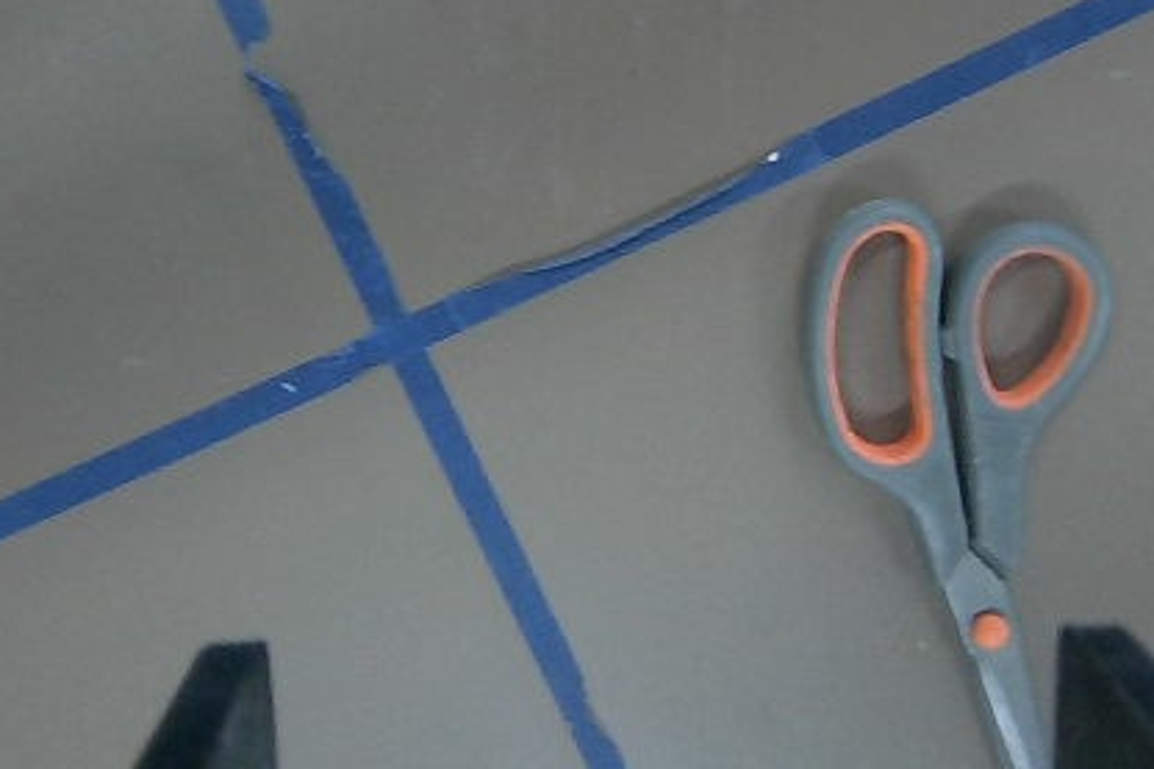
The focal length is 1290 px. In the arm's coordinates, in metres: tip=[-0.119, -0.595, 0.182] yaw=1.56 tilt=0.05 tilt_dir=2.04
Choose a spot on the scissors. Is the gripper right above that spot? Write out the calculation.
Scissors: pixel (958, 462)
Going straight down, the gripper lands at: (579, 365)
Error right in the image ≈ 0.098 m
Error up in the image ≈ -0.028 m
Image right, in the arm's axes = (cos(yaw), sin(yaw)) = (cos(1.56), sin(1.56)) = (0.011, 1.000)
Image up, in the arm's axes = (-sin(yaw), cos(yaw)) = (-1.000, 0.011)
Move = error right · image right + error up · image up = 0.098 · (0.011, 1.000) + (-0.028) · (-1.000, 0.011) = (0.029, 0.098) m
Goal = tip + move = (-0.119, -0.595) + (0.029, 0.098) = (-0.090, -0.497) m
Distance to move = √(0.029² + 0.098²) = 0.102 m
Lined up (within 0.02 m)? 0.102 ≥ 0.02, so no
